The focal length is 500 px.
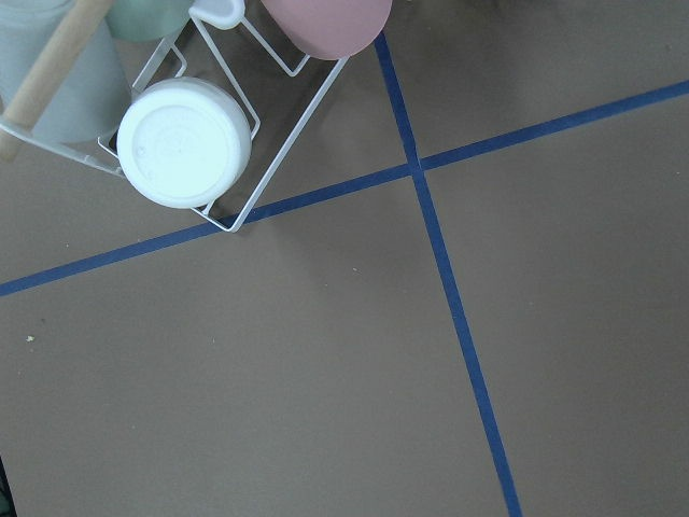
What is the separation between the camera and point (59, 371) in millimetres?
417

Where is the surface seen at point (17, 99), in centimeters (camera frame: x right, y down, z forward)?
(-15.2, -7.5, 23.2)

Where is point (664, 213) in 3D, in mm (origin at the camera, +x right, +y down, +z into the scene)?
(241, -36, 377)

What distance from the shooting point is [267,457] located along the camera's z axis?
40.4 centimetres

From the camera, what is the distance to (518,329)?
38.7cm

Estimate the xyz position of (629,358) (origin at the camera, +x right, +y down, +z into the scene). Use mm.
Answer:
(216, 74, 380)

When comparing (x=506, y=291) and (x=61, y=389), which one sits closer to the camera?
(x=506, y=291)

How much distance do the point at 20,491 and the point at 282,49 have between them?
0.427 metres

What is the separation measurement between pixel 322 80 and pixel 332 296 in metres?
0.171

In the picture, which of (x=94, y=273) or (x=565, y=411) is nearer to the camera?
(x=565, y=411)

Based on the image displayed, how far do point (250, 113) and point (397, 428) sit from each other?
276mm

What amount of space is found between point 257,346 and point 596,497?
0.288 metres

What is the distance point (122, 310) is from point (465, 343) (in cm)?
27.9

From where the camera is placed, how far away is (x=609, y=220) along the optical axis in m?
0.380

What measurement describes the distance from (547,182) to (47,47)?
1.092 feet

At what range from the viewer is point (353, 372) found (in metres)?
0.397

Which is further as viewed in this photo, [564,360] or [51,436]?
[51,436]

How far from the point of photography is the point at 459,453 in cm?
39.1

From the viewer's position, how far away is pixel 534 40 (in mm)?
383

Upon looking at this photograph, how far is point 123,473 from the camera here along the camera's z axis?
1.356 feet

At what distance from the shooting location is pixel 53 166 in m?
0.415
